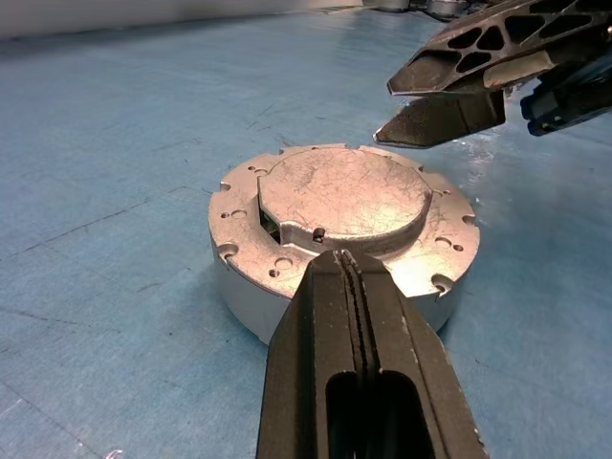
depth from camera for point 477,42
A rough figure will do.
roughly 5in

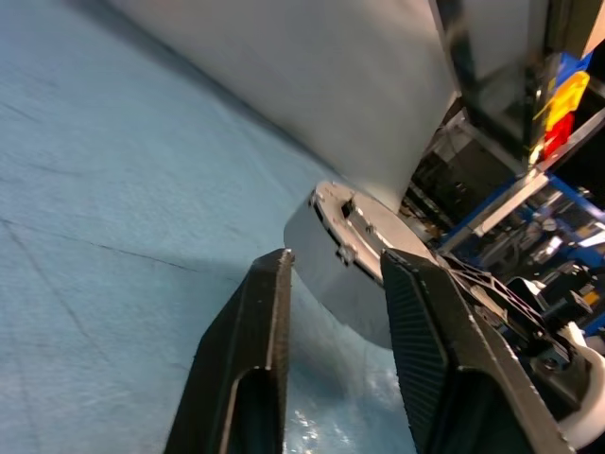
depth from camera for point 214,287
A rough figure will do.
roughly 8in

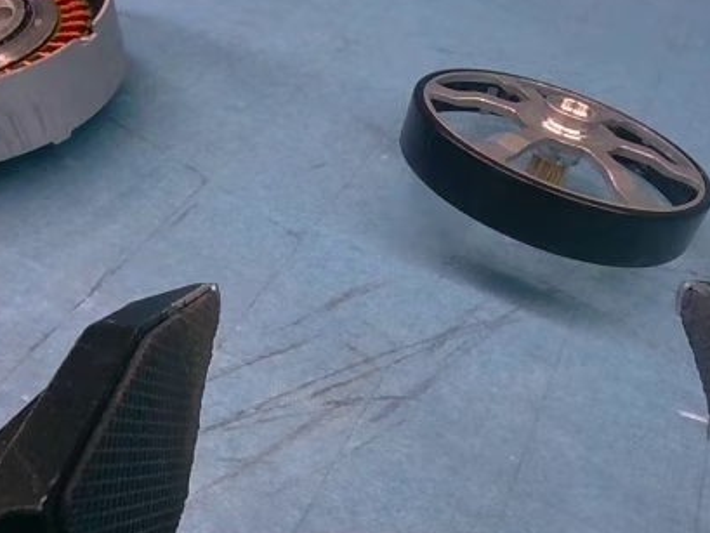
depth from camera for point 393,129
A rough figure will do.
roughly 9in

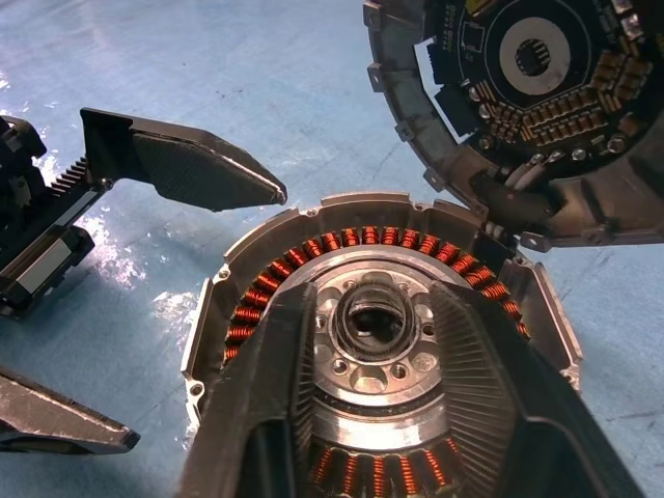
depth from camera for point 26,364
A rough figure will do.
roughly 5in

